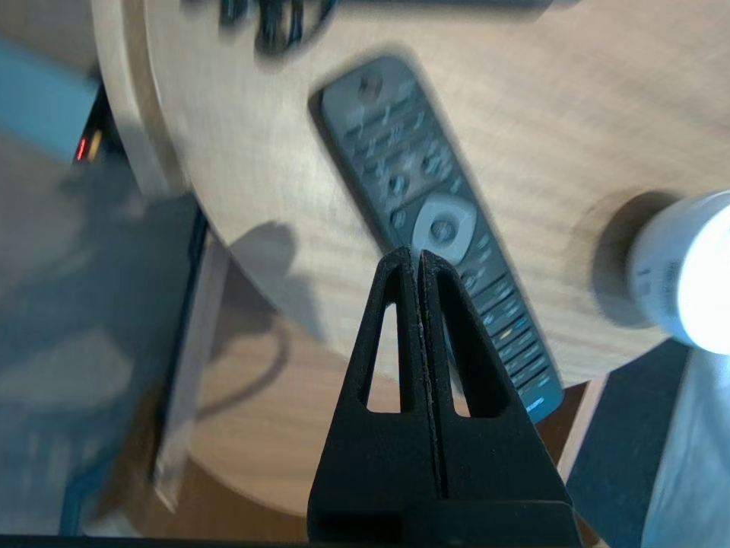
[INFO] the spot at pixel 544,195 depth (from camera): 10.1 inches.
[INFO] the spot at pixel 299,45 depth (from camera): 8.8 inches.
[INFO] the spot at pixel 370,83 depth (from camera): 8.4 inches.
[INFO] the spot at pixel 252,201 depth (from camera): 9.0 inches.
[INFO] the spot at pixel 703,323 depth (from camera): 8.7 inches.
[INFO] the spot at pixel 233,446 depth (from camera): 13.8 inches.
